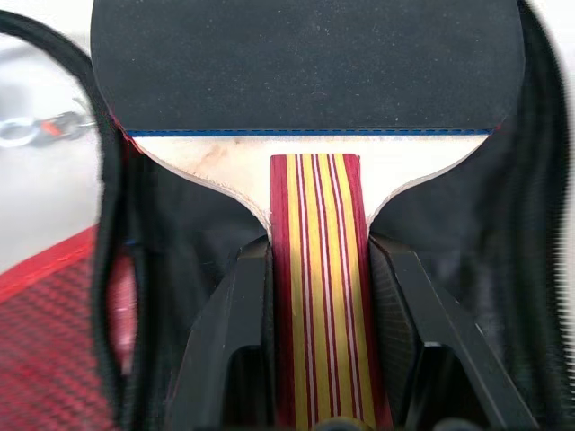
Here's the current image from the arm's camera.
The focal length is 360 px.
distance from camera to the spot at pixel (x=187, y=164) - 0.10 metres
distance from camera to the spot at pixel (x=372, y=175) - 0.10 metres
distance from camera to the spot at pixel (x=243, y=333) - 0.06 metres
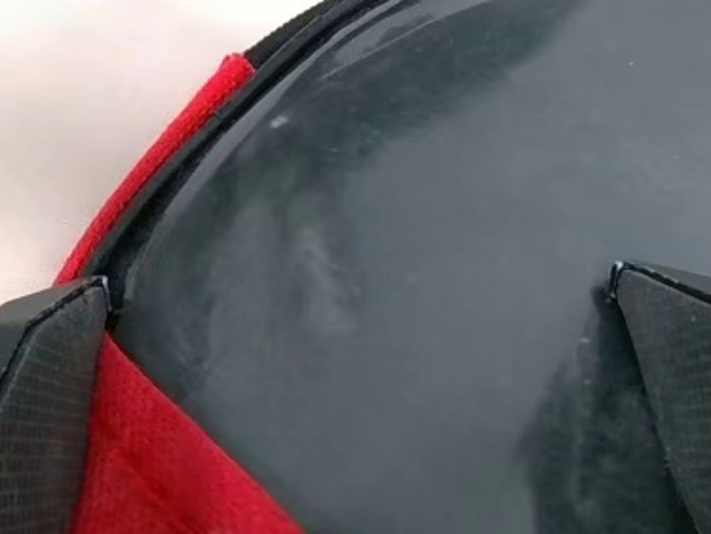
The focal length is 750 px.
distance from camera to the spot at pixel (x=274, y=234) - 0.11 metres
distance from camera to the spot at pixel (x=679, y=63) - 0.13 metres
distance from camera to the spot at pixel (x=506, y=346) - 0.10 metres
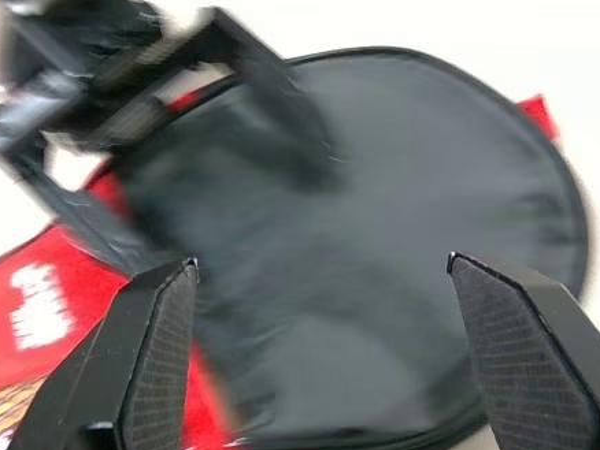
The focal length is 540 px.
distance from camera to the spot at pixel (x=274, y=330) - 0.18 metres
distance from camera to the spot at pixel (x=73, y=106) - 0.17 metres
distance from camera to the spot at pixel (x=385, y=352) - 0.17 metres
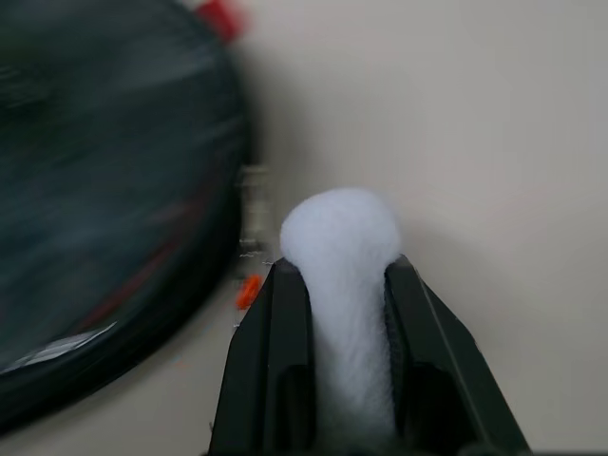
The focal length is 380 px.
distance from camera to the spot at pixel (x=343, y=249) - 0.08 metres
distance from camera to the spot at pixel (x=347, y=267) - 0.07 metres
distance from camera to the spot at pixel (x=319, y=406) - 0.07 metres
